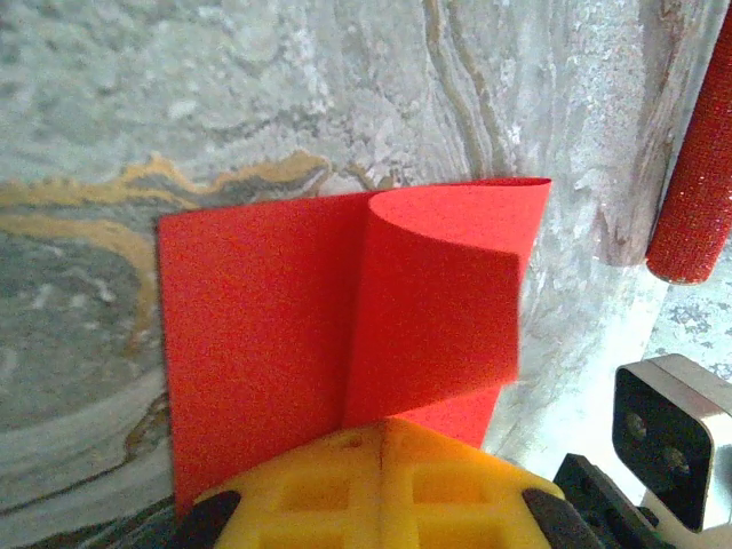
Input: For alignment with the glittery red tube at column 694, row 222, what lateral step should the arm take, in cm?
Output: Right: 19.4 centimeters
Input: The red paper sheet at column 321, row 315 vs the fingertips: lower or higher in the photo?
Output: Higher
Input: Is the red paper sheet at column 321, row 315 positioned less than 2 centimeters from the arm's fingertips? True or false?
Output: False
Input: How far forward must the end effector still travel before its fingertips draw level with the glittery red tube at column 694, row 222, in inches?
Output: 7.6 inches
